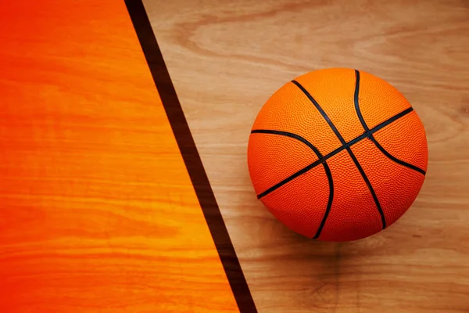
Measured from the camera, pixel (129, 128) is 44.3 in away.
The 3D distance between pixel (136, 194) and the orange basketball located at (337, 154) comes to 14.0 in.
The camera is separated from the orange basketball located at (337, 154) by 35.5 in.
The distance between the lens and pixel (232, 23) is 46.3 in.
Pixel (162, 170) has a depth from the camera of 43.6 in.
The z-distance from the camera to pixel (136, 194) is 43.1 in.
